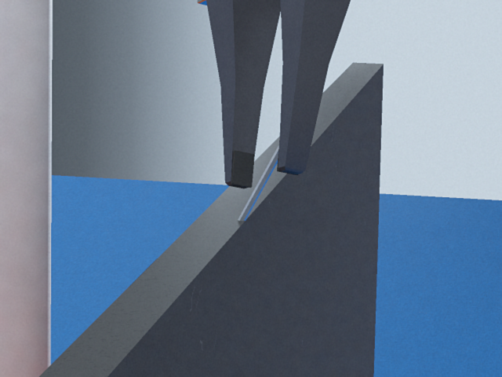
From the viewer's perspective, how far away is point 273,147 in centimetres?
94.8

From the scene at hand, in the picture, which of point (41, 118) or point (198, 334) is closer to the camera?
point (198, 334)

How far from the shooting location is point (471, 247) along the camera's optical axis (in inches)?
195.61

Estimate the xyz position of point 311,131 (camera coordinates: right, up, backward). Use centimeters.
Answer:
(2.4, 2.3, -75.6)

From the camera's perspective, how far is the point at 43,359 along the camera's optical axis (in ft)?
3.636

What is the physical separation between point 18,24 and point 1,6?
13mm

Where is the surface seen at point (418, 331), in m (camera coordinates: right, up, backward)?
(0.368, -0.313, -4.193)

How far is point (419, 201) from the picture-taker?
551.9cm

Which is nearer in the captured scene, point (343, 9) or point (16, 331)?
point (343, 9)

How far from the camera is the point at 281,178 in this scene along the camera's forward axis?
0.872 m

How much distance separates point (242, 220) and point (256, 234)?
3.1 cm

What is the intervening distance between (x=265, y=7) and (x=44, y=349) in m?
0.365

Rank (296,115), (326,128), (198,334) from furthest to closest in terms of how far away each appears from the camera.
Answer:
(326,128) → (296,115) → (198,334)

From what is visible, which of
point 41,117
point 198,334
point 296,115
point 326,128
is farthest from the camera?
point 41,117

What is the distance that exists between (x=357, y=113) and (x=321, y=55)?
0.370 meters

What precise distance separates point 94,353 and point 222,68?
23.7 cm

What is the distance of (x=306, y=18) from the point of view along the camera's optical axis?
0.751 meters

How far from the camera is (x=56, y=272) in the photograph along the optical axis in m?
4.646

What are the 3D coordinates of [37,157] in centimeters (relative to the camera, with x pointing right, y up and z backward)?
(-12.1, 1.7, -107.7)

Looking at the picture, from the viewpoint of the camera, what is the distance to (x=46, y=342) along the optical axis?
1.110 m

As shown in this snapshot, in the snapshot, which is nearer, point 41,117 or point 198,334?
point 198,334

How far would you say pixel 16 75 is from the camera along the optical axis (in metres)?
1.060

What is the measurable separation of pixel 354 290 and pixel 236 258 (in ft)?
1.288
